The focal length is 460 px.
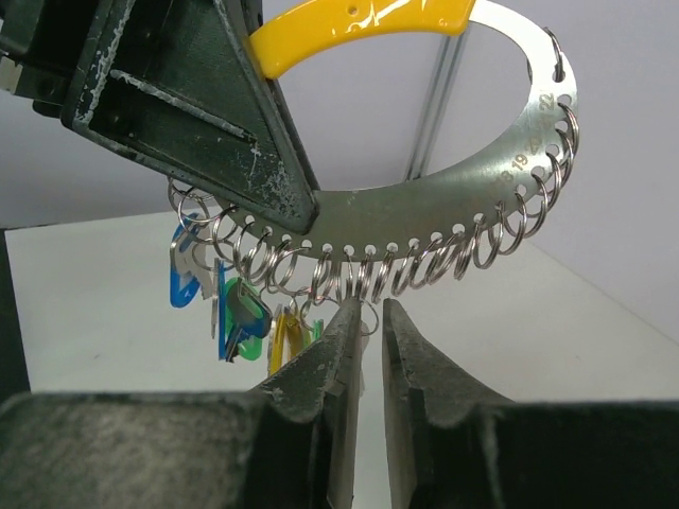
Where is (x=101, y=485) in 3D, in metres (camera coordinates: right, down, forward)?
(-0.016, 0.015, 0.031)

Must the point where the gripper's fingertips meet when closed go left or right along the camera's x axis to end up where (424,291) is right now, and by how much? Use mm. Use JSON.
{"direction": "right", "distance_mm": 101}

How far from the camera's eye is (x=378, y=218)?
154 mm

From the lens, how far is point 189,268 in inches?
7.43

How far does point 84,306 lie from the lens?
1.545 feet

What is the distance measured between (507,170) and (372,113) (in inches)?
28.25

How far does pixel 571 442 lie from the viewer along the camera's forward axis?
0.099 ft

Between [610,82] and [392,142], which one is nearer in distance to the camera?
[610,82]

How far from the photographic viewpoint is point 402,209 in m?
0.153

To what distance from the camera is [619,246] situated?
2.013 ft

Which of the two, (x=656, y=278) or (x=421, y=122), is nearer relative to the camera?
(x=656, y=278)

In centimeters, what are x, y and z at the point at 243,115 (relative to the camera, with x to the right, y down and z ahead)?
(-3.2, -4.8, 15.8)

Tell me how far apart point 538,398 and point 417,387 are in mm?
451

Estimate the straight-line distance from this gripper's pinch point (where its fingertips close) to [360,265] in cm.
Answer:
1.5

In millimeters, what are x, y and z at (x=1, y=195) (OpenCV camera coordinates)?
(-408, -71, 583)

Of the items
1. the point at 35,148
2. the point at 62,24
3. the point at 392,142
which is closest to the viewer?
the point at 62,24

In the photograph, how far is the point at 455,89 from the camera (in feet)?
2.707

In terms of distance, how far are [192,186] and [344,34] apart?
72 mm

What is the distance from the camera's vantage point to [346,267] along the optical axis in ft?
0.534

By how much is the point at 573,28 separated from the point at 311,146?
0.437 meters

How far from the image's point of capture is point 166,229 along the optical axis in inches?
23.76

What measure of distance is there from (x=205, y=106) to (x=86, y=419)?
14.4 cm

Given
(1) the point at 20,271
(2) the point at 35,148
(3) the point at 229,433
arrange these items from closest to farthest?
1. (3) the point at 229,433
2. (1) the point at 20,271
3. (2) the point at 35,148

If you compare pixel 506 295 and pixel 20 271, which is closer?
pixel 20 271

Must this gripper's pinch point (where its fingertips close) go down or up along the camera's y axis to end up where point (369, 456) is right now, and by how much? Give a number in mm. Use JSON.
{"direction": "down", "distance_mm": 153}

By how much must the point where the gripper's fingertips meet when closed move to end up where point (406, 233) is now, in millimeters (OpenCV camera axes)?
(12, -24, 2)

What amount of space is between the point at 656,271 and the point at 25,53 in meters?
0.683
